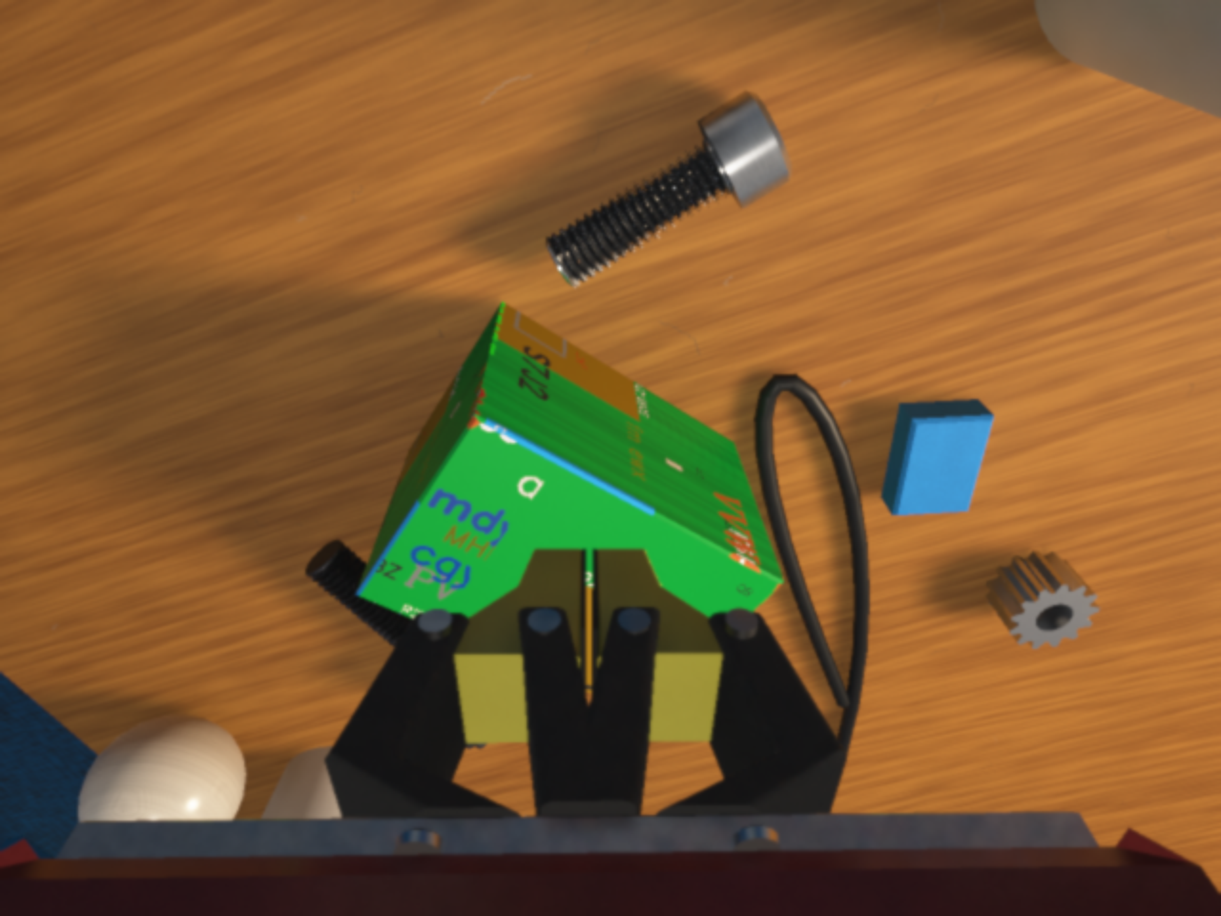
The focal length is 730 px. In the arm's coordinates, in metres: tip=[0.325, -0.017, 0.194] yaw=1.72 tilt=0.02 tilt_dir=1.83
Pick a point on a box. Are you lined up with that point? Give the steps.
Box: pixel (563, 485)
Going straight down, the gripper lands at: (582, 328)
Offset right in the picture ≈ -0.004 m
Offset up in the picture ≈ -0.009 m
Picture right, in the arm's axes = (cos(yaw), sin(yaw)) = (cos(1.72), sin(1.72)) = (-0.149, 0.989)
Picture up, in the arm's axes = (-sin(yaw), cos(yaw)) = (-0.989, -0.149)
Move = offset right × picture right + offset up × picture up = -0.004 × (-0.149, 0.989) + (-0.009) × (-0.989, -0.149) = (0.009, -0.003) m
New position = tip + move = (0.325, -0.017) + (0.009, -0.003) = (0.334, -0.020) m
Distance to move = √(0.009² + (-0.003)²) = 0.009 m
Lined up (within 0.02 m)? 0.009 < 0.02, so yes
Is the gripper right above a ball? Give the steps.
Ball: pixel (166, 773)
Going straight down, the gripper lands at: (582, 328)
Offset right in the picture ≈ -0.155 m
Offset up in the picture ≈ -0.161 m
Picture right, in the arm's axes = (cos(yaw), sin(yaw)) = (cos(1.72), sin(1.72)) = (-0.149, 0.989)
Picture up, in the arm's axes = (-sin(yaw), cos(yaw)) = (-0.989, -0.149)
Move = offset right × picture right + offset up × picture up = -0.155 × (-0.149, 0.989) + (-0.161) × (-0.989, -0.149) = (0.182, -0.129) m
New position = tip + move = (0.325, -0.017) + (0.182, -0.129) = (0.507, -0.146) m
Distance to move = √(0.182² + (-0.129)²) = 0.223 m
Lined up (within 0.02 m)? 0.223 ≥ 0.02, so no
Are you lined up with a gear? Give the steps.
Gear: pixel (1036, 592)
Going straight down, the gripper lands at: (582, 328)
Offset right in the picture ≈ 0.167 m
Offset up in the picture ≈ -0.095 m
Picture right, in the arm's axes = (cos(yaw), sin(yaw)) = (cos(1.72), sin(1.72)) = (-0.149, 0.989)
Picture up, in the arm's axes = (-sin(yaw), cos(yaw)) = (-0.989, -0.149)
Move = offset right × picture right + offset up × picture up = 0.167 × (-0.149, 0.989) + (-0.095) × (-0.989, -0.149) = (0.069, 0.179) m
New position = tip + move = (0.325, -0.017) + (0.069, 0.179) = (0.394, 0.162) m
Distance to move = √(0.069² + 0.179²) = 0.192 m
Lined up (within 0.02 m)? 0.192 ≥ 0.02, so no
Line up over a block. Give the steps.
Block: pixel (935, 457)
Going straight down, the gripper lands at: (582, 328)
Offset right in the picture ≈ 0.117 m
Offset up in the picture ≈ -0.039 m
Picture right, in the arm's axes = (cos(yaw), sin(yaw)) = (cos(1.72), sin(1.72)) = (-0.149, 0.989)
Picture up, in the arm's axes = (-sin(yaw), cos(yaw)) = (-0.989, -0.149)
Move = offset right × picture right + offset up × picture up = 0.117 × (-0.149, 0.989) + (-0.039) × (-0.989, -0.149) = (0.021, 0.122) m
New position = tip + move = (0.325, -0.017) + (0.021, 0.122) = (0.346, 0.105) m
Distance to move = √(0.021² + 0.122²) = 0.124 m
Lined up before the move (within 0.02 m)? 0.124 ≥ 0.02, so no
